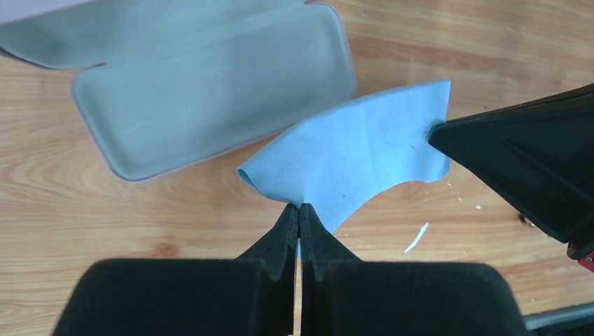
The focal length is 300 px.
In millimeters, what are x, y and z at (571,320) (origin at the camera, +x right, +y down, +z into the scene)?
(341, 190, 380)

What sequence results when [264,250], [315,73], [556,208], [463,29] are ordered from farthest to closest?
[463,29] > [315,73] > [556,208] > [264,250]

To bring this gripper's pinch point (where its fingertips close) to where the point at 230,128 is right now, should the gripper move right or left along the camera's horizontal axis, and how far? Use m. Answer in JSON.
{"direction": "left", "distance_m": 0.048}

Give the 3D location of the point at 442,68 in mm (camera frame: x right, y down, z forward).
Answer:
(113, -83, 243)

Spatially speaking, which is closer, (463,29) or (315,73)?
(315,73)

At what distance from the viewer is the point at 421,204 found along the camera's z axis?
0.267 m

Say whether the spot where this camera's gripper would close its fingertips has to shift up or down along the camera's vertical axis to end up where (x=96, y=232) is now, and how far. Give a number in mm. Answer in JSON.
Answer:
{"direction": "down", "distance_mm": 20}

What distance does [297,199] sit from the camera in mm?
151

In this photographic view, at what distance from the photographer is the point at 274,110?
0.209 meters

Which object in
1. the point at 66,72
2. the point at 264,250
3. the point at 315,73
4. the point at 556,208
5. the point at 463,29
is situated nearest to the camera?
the point at 264,250

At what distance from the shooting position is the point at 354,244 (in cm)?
25.4

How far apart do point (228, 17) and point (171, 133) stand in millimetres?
81

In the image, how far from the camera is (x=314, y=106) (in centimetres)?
21.7

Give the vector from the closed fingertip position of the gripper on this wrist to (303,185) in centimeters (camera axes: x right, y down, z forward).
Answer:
(0.1, -1.1, 0.2)

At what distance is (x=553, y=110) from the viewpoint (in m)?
0.130

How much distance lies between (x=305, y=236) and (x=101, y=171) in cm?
15.3

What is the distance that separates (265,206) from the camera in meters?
0.222

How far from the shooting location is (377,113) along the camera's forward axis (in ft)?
0.548

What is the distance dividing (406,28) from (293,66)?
93mm

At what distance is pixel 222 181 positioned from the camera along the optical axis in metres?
0.209

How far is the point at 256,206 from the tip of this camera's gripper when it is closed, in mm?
78

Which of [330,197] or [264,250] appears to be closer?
[264,250]

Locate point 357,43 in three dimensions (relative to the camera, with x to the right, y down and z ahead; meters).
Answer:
(0.040, -0.091, 0.216)

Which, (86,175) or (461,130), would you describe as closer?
(461,130)

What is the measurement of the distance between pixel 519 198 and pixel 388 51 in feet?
0.444

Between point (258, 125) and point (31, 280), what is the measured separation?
0.562 feet

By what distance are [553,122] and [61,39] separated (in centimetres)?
25.0
